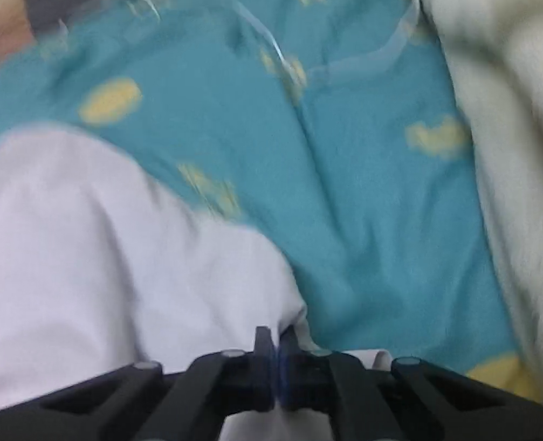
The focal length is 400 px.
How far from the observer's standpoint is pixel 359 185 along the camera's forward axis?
259 mm

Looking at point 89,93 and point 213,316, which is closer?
point 213,316

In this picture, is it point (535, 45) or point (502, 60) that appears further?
point (502, 60)

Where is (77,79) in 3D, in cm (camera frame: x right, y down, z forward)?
(-24.3, -18.0, 44.5)

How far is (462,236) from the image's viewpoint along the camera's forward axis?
0.21 metres

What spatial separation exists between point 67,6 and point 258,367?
84.3 centimetres

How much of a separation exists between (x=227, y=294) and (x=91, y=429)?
4.30 inches

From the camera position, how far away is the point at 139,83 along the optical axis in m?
0.40

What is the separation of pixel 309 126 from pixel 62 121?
26.8 centimetres

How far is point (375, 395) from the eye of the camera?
0.07 meters

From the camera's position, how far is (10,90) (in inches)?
20.39

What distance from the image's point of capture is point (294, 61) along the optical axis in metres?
0.38

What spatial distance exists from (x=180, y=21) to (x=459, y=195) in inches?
17.34

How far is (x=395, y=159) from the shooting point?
26.7 centimetres

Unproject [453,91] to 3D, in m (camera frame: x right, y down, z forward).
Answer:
(0.145, -0.105, 0.289)

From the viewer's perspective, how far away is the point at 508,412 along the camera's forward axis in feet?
0.20

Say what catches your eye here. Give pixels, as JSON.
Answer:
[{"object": "shirt", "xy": [59, 261]}]

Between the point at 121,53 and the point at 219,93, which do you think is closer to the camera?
the point at 219,93
